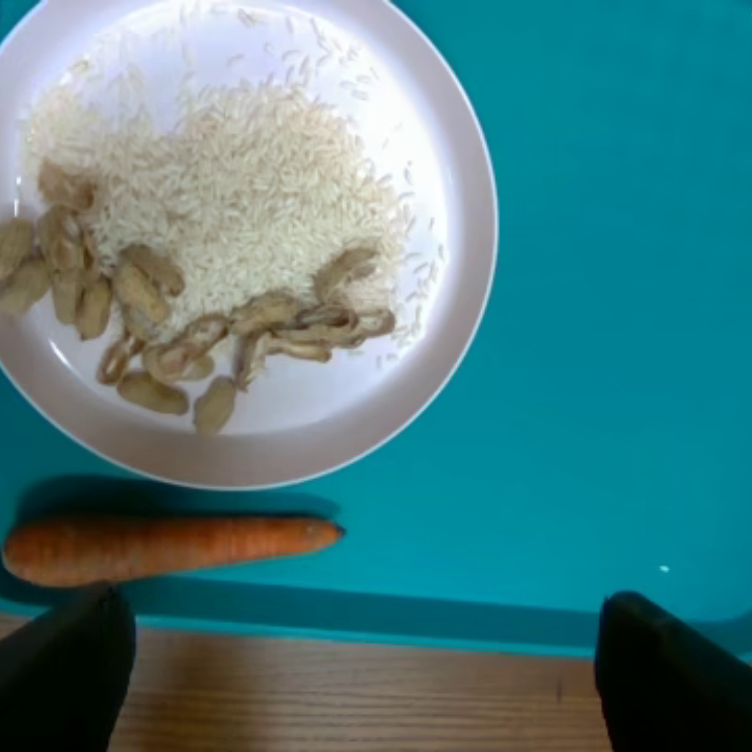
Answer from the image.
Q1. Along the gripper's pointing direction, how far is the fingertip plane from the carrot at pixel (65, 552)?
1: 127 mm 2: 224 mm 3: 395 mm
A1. 1: 127 mm

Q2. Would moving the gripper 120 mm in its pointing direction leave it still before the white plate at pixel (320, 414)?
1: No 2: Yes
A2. 2: Yes

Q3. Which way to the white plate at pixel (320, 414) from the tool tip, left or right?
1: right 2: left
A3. 2: left

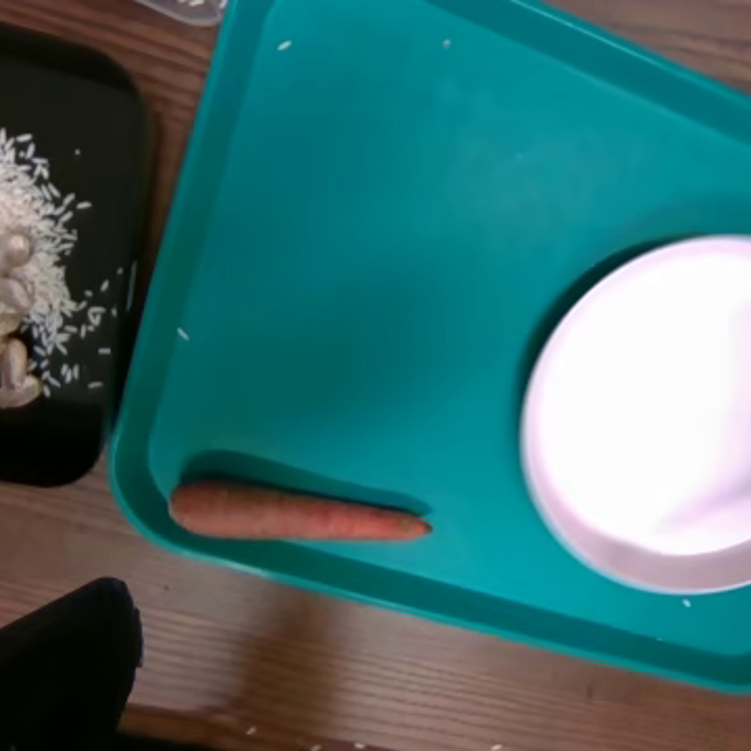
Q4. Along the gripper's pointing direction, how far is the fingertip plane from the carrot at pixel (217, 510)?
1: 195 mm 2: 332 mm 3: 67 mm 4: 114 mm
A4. 1: 195 mm

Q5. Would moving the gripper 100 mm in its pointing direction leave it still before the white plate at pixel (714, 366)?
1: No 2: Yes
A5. 2: Yes

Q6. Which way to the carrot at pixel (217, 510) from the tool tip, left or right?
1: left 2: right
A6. 1: left

